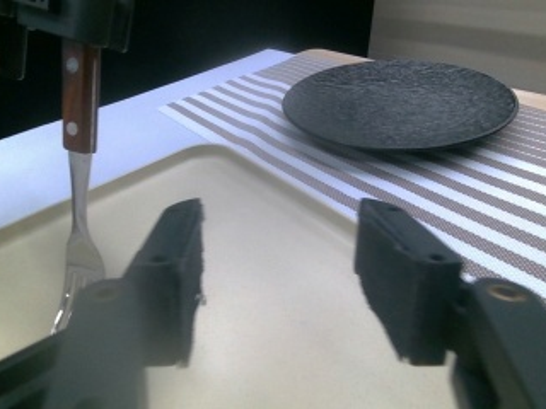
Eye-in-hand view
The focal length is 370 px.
How far from the camera would you say pixel x=277, y=288 is?
Answer:
214 millimetres
How far off is pixel x=533, y=155 from whoever took this picture?
Answer:
303 millimetres
Tell me how far it is between pixel x=391, y=198 and pixel x=277, y=288.
Answer:
116 millimetres
If you measured from the camera, would pixel x=468, y=188 or pixel x=200, y=77 be closer?
Answer:
pixel x=468, y=188
